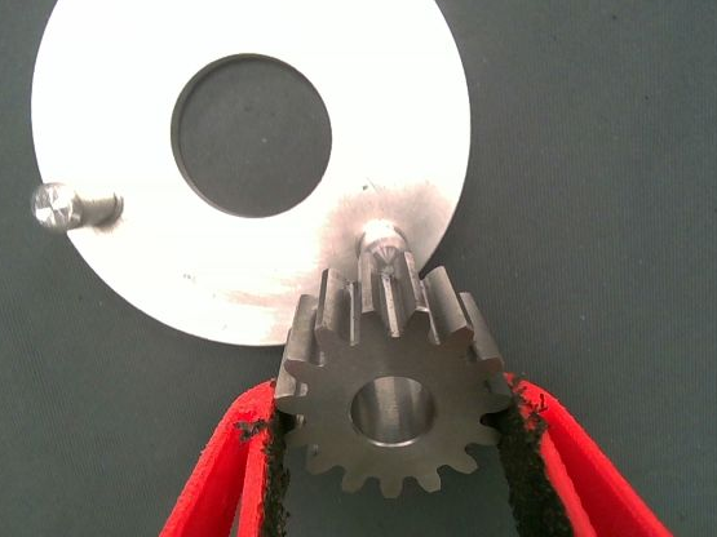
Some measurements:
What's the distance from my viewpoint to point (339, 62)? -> 15.3 centimeters.
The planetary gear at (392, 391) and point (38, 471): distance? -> 16.6 centimeters.
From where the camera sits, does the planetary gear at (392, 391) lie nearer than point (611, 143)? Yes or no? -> Yes.
